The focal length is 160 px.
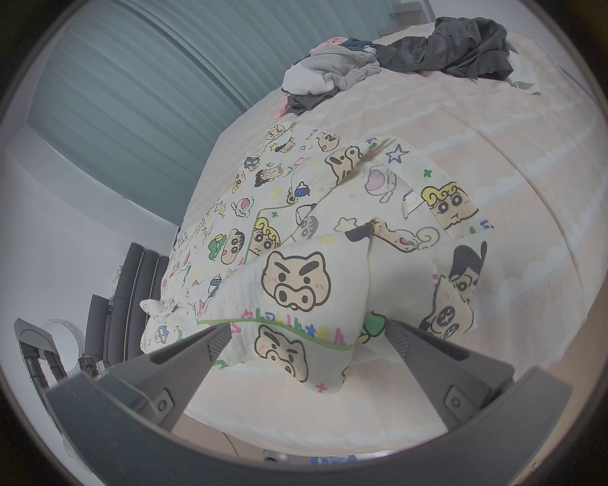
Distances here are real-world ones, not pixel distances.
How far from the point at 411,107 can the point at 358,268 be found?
268 millimetres

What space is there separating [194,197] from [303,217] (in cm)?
59.6

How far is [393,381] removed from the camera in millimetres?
80

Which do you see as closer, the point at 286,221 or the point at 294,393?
the point at 294,393

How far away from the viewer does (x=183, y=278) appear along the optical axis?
0.30 meters

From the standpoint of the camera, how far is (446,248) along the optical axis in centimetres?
8.6

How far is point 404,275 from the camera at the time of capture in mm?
79

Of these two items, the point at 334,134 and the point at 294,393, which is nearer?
the point at 294,393

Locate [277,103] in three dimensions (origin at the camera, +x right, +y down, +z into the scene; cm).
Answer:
(-10.9, -57.3, 54.4)

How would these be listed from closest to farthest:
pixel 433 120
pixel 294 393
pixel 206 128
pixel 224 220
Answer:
pixel 294 393, pixel 433 120, pixel 224 220, pixel 206 128

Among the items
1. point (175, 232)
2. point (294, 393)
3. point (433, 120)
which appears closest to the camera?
point (294, 393)

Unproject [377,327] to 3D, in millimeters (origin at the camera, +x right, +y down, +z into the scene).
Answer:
(44, 51, 88)

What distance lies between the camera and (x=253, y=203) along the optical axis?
0.795 feet

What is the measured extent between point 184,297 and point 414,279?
1.094 feet

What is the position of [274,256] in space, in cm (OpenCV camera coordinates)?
(-2.2, 1.0, 11.8)

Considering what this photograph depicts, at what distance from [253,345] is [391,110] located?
349mm

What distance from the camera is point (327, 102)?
1.001ft

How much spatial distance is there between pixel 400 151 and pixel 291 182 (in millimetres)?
128

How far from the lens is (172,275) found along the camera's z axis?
35.2 cm

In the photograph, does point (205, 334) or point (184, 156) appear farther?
point (184, 156)

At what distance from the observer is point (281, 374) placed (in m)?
0.12

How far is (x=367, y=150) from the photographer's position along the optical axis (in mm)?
151

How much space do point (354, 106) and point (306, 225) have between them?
0.26 m
